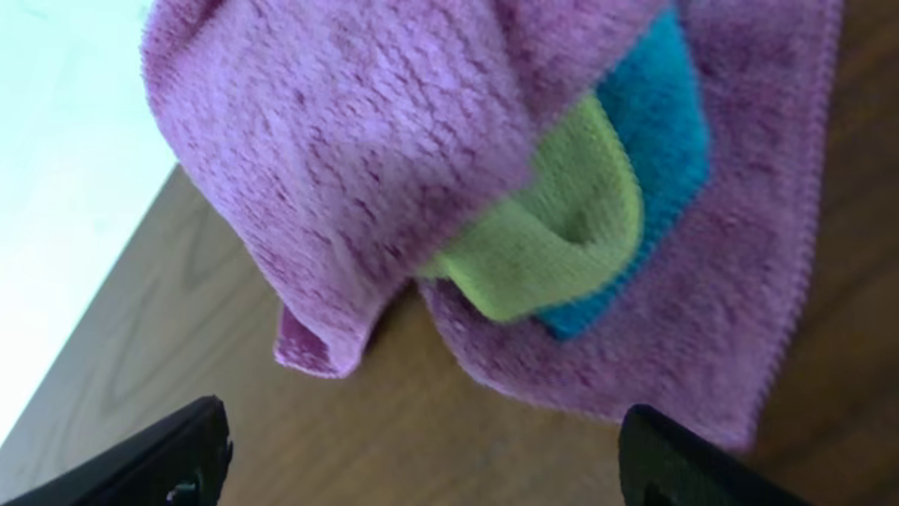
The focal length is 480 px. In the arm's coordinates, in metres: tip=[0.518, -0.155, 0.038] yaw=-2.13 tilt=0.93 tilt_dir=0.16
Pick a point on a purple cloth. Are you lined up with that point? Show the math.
Purple cloth: at (355, 111)
Where the gripper would land, going straight down: (534, 423)
Error right in the picture ≈ 0.004 m
Error up in the picture ≈ 0.059 m
Picture right, in the arm's axes = (cos(yaw), sin(yaw)) = (cos(-2.13), sin(-2.13)) = (-0.531, -0.848)
Picture up, in the arm's axes = (-sin(yaw), cos(yaw)) = (0.848, -0.531)
Move = error right × picture right + error up × picture up = 0.004 × (-0.531, -0.848) + 0.059 × (0.848, -0.531) = (0.048, -0.035) m
Goal = tip + move = (0.518, -0.155) + (0.048, -0.035) = (0.566, -0.190) m
Distance to move = √(0.048² + (-0.035)²) = 0.059 m
Lined up (within 0.02 m)? 0.059 ≥ 0.02, so no
